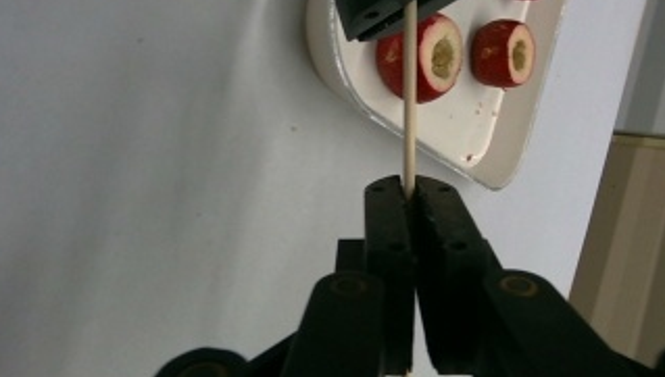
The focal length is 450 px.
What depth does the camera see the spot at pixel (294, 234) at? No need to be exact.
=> About 148 millimetres.
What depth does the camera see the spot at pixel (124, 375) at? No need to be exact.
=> About 115 millimetres.
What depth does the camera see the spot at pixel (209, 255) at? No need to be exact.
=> About 126 millimetres.
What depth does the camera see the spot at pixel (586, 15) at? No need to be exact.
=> About 312 millimetres.
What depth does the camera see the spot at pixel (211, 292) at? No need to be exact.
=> About 129 millimetres.
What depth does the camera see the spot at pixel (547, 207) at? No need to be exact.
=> About 322 millimetres.
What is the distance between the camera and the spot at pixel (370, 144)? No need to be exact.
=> About 167 millimetres.
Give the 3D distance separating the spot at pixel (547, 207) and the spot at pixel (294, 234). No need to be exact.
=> About 243 millimetres.
